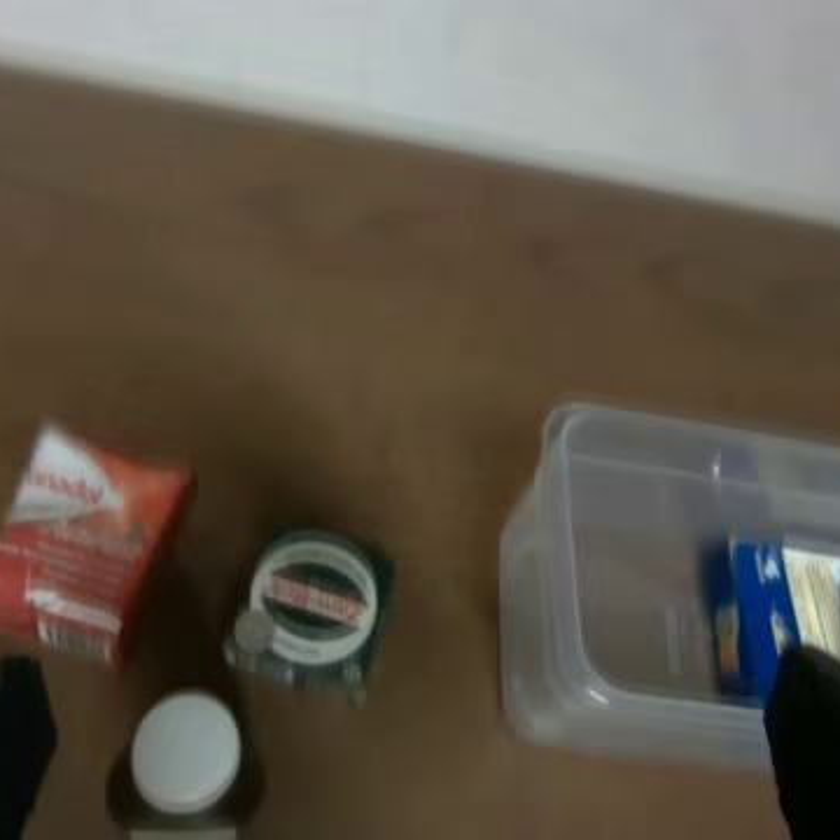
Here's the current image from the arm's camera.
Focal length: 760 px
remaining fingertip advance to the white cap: 3.2 inches
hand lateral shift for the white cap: left 2.3 inches
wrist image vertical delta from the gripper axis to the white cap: down 4.2 inches
